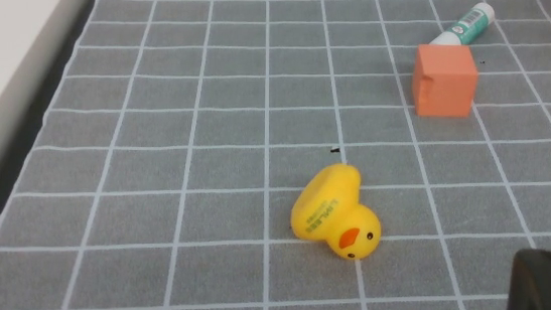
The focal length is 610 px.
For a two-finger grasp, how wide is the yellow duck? Approximately 0.048 m
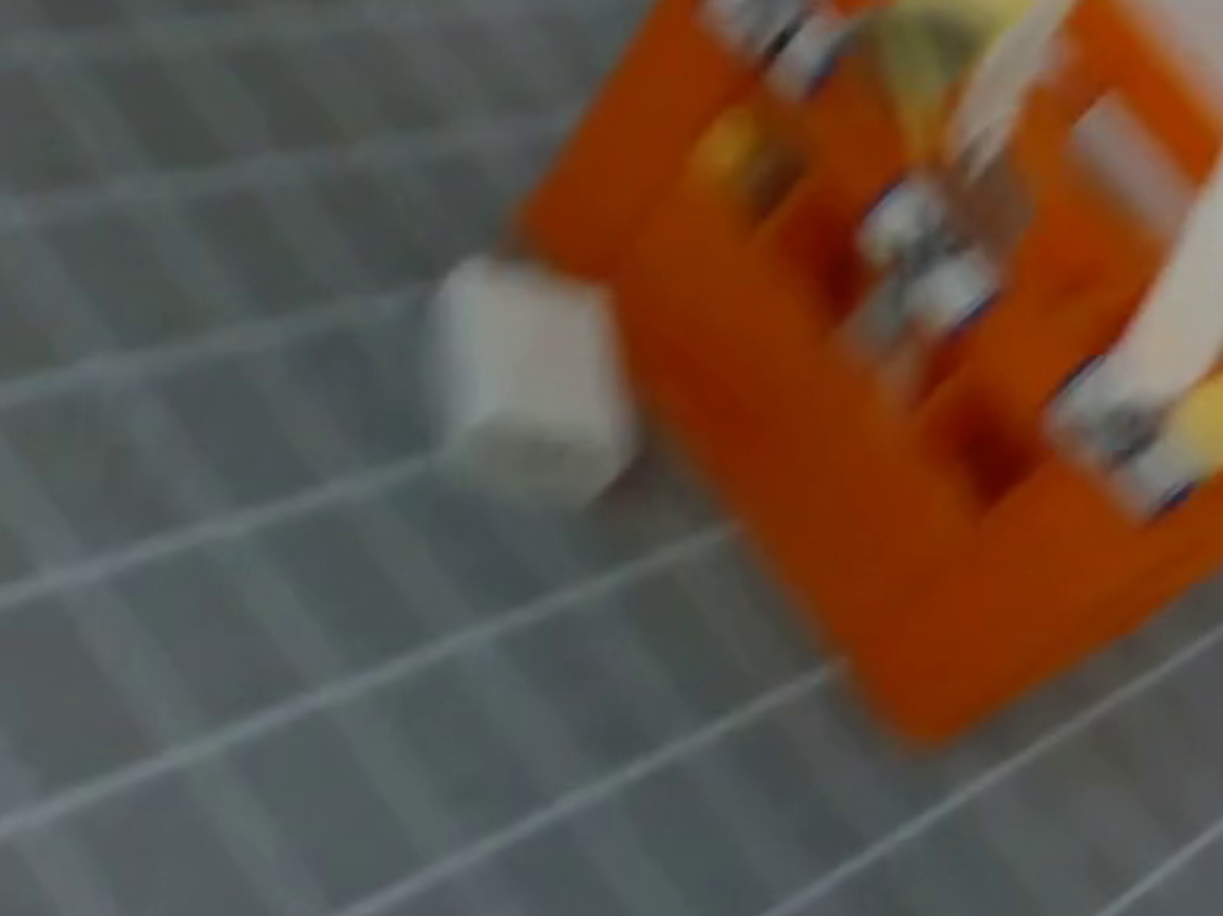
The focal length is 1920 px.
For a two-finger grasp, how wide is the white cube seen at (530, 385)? Approximately 0.050 m
